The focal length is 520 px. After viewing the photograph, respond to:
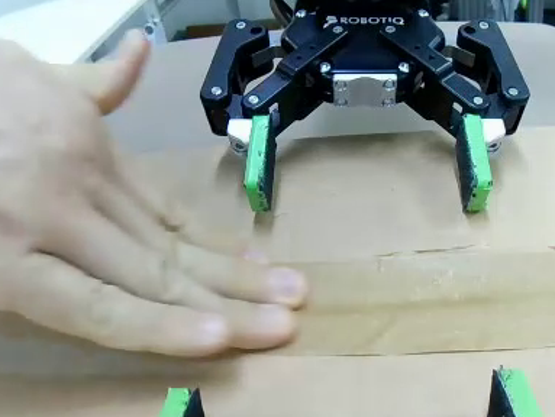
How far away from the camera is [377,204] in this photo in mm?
225

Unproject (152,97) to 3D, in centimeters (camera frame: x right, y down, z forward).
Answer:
(-15.1, -13.5, 61.2)

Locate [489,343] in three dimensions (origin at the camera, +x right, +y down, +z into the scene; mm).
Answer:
(72, 46, 164)

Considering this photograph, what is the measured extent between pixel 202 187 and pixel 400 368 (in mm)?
136

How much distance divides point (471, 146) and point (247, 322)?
11.4cm

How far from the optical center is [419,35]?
0.23 metres

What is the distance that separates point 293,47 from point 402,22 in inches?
2.15

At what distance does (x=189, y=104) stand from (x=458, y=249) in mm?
437

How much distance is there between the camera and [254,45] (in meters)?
0.25

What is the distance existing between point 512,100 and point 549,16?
74.48 inches

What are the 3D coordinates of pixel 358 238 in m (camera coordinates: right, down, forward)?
(0.034, 0.012, 0.217)

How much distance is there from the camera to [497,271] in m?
0.19

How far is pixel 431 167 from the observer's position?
239 millimetres

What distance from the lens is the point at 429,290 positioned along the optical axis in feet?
0.61

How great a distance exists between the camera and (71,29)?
0.94 metres

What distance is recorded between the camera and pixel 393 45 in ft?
0.76

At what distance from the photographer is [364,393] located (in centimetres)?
16.0
